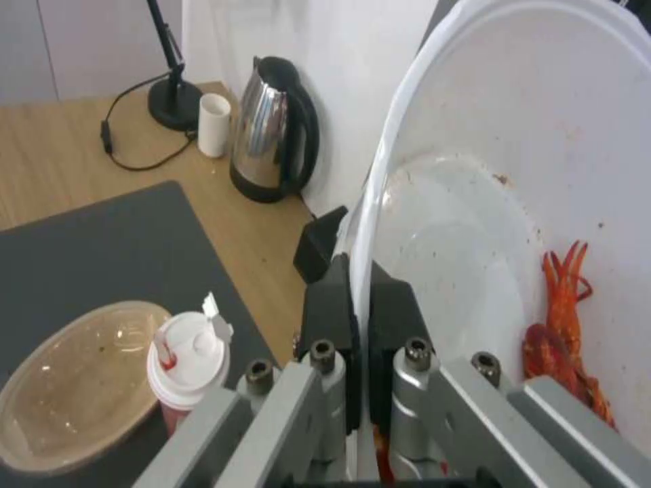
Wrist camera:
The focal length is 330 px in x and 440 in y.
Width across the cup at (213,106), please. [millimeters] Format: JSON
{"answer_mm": 70}
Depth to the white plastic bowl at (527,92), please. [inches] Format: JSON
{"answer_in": 6.8}
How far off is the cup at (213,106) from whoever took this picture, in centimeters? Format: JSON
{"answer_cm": 77.9}
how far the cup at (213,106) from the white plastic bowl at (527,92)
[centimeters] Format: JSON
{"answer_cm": 73.7}
